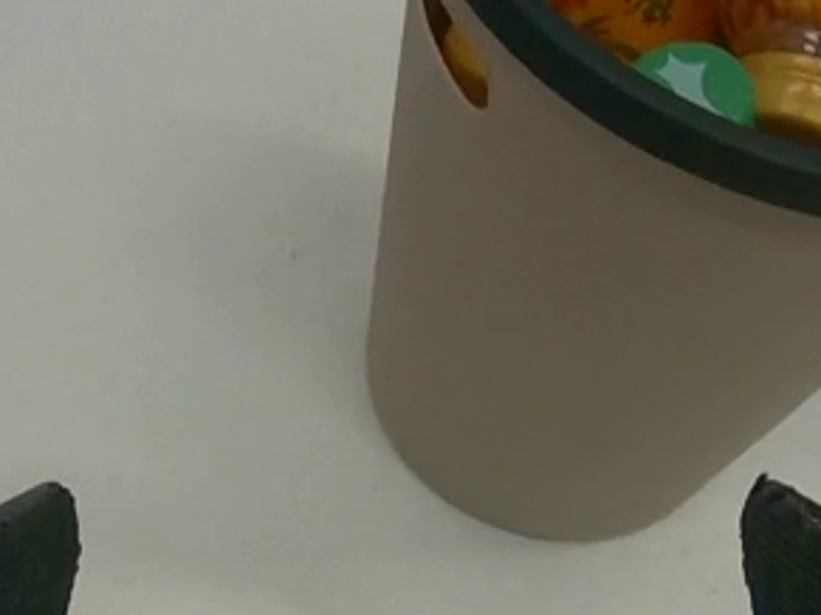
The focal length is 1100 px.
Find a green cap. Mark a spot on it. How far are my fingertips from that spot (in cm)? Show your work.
Where the fingertips would meet: at (397, 563), depth ~ 14.8 cm
Green cap: at (689, 77), depth ~ 23.4 cm
Ahead = object depth - fingertip depth = 23.4 - 14.8 = 8.6 cm
Right of the fingertips ~ 5.8 cm
Down from the fingertips ~ -8.9 cm
Total distance = sqrt(ahead**2 + right**2 + down**2) = sqrt(8.6**2 + 5.8**2 + (-8.9)**2) = 13.7 cm
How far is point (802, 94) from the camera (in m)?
0.273
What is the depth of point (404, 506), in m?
0.431
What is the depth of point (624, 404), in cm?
31.6
